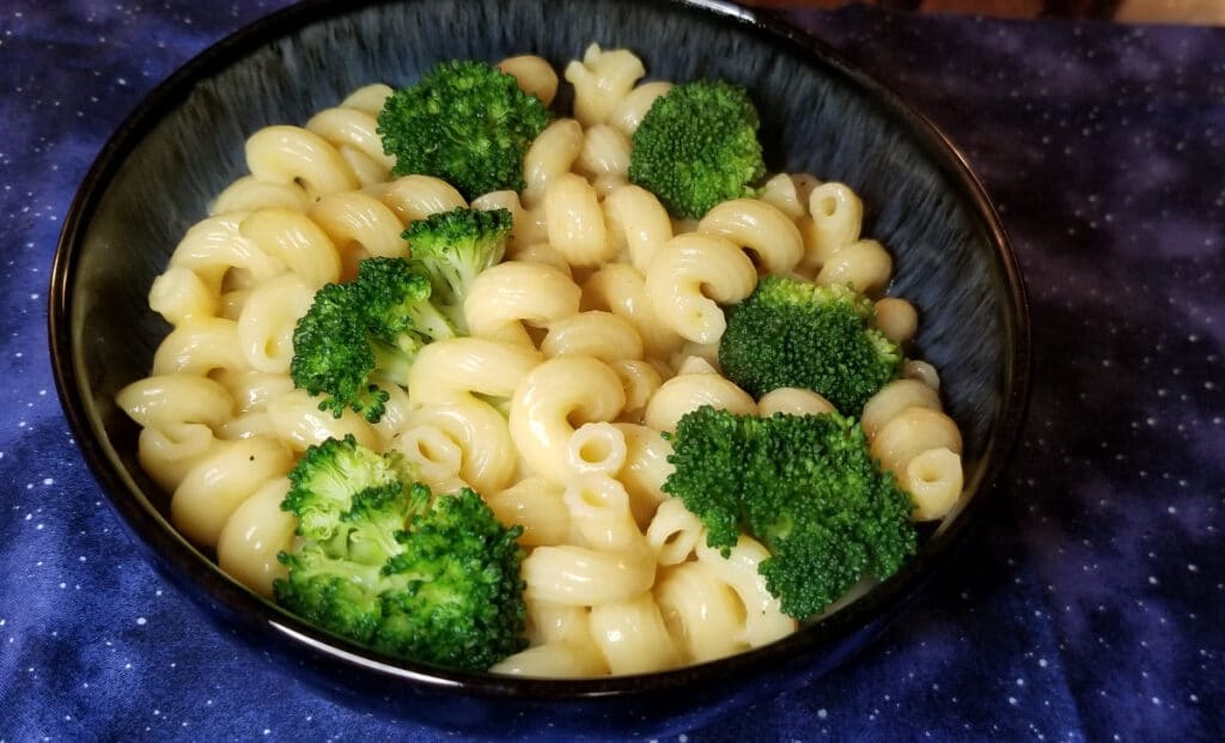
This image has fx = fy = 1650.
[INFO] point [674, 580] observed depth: 11.7 inches
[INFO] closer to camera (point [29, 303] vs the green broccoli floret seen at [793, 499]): The green broccoli floret seen at [793, 499]
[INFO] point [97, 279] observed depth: 12.6 inches
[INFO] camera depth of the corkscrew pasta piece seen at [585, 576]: 11.1 inches
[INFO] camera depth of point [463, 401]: 12.1 inches
